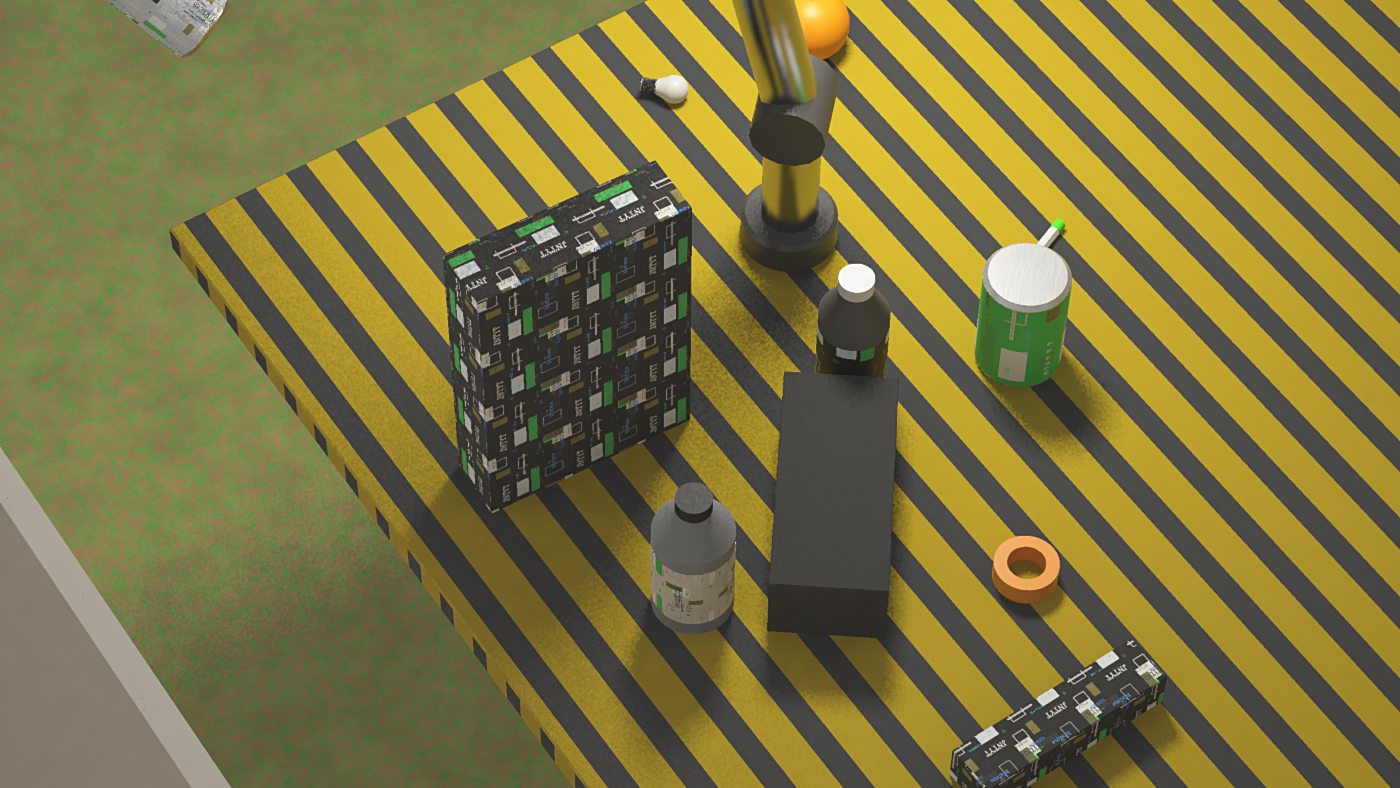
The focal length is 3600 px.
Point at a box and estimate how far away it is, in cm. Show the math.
Pixel: (1061, 722)
Edge pixels: (1040, 696), (1076, 755)
Apparent size = √((1076 − 1040)² + (755 − 696)²) = 69 px
Physical size ≈ 5.4 cm
Distance = focal length × physical size / apparent size = 3600 × 5.4 / 69 = 281.7 cm
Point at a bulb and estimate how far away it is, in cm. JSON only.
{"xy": [666, 88], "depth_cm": 321.7}
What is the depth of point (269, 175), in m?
4.223
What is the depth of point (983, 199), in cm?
316.9
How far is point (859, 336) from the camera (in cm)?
294.5
